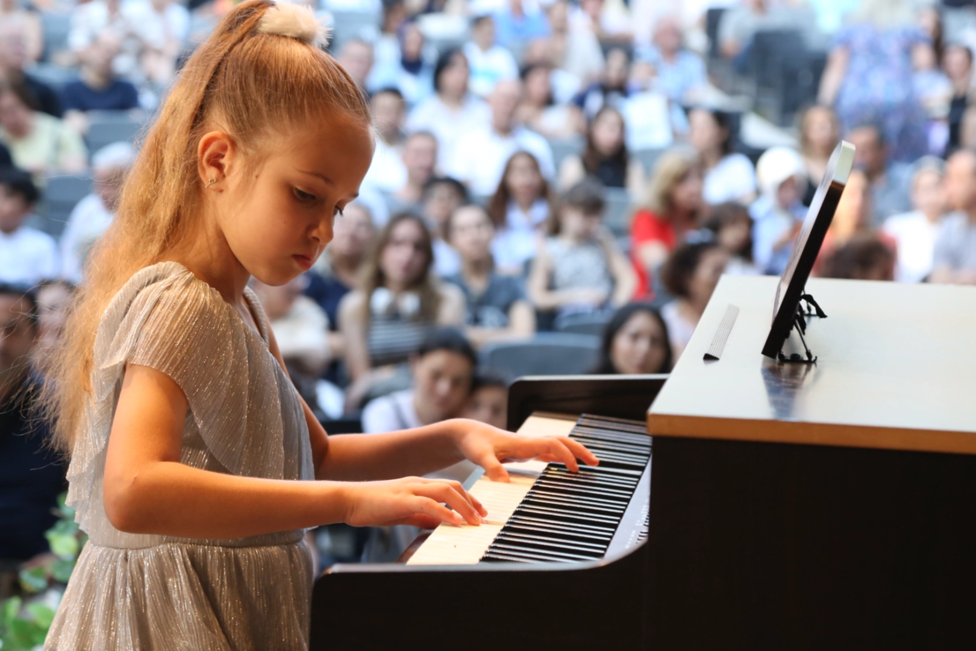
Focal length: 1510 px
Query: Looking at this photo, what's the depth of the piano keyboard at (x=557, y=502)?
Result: Approximately 219.5 centimeters
